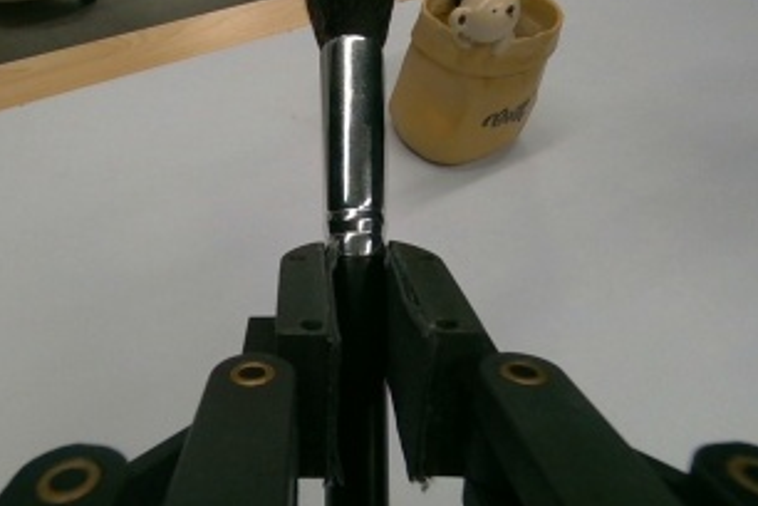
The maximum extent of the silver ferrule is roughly 0.038 m.
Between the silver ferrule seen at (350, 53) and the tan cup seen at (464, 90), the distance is 0.208 m.
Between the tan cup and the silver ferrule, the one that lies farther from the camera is the tan cup.
